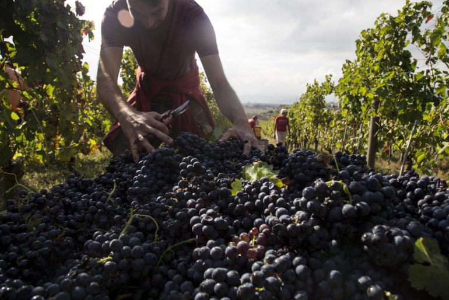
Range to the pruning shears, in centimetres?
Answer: 158 cm
